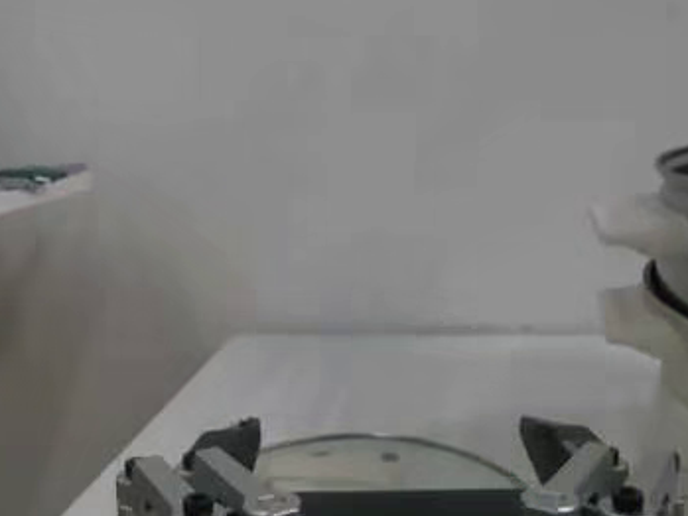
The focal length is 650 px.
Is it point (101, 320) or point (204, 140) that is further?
point (101, 320)

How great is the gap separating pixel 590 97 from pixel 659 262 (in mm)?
322

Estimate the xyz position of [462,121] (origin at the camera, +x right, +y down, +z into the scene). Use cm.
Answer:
(12.4, -14.2, 68.2)

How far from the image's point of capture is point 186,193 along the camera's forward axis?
2.527ft

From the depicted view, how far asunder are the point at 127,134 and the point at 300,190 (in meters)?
0.217

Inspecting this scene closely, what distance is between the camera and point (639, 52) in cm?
62.9

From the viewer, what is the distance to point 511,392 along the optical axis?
1.905 ft

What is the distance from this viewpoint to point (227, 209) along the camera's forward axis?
0.764 m

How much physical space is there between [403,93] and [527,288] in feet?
0.817

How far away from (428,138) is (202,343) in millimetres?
375

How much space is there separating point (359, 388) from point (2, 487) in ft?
2.125

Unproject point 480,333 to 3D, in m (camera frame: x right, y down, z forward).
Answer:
(0.155, 0.087, 0.736)

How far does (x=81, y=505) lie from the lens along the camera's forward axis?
47.3 cm

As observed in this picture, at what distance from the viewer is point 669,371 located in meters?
0.369

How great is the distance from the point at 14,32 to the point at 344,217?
0.442 metres

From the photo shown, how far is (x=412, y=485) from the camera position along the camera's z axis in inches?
17.83

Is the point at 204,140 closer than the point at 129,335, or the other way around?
the point at 204,140

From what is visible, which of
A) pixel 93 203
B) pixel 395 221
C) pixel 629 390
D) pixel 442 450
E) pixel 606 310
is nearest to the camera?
pixel 606 310

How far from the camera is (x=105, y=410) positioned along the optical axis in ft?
2.860

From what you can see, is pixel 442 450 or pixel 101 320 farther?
pixel 101 320

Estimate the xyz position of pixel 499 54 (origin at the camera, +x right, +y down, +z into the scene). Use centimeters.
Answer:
(15.7, -20.5, 65.9)

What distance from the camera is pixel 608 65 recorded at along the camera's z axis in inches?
25.17

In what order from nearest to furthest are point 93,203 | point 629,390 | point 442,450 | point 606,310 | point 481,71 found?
point 606,310
point 442,450
point 629,390
point 481,71
point 93,203
